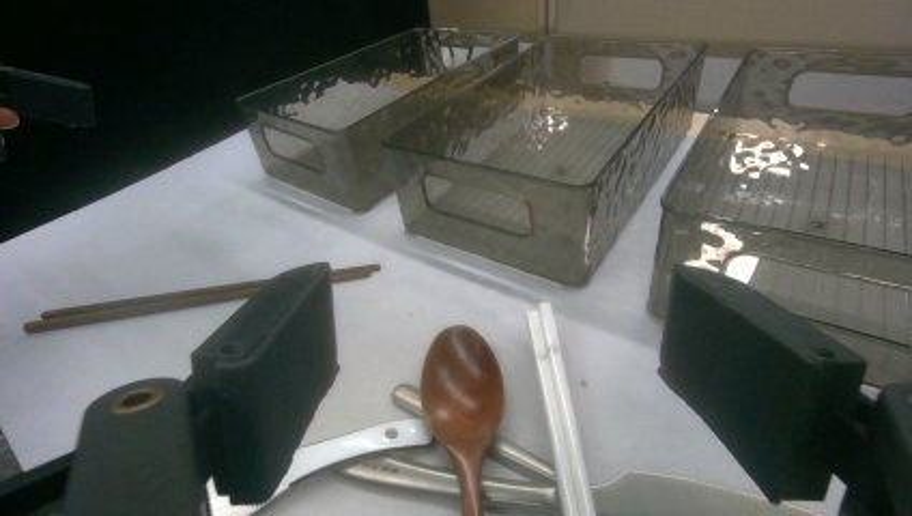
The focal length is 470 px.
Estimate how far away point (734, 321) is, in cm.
7.8
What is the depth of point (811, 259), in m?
0.199
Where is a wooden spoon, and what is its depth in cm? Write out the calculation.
Pixel: (463, 388)
Edges: (426, 420), (500, 420)
Size in pixels = 500 - 426 = 74 px
Real size ≈ 3.4 cm
Distance from the camera = focal length · real size / size in pixels = 470 · 3.4 / 74 = 21.6 cm
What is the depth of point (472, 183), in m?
0.291
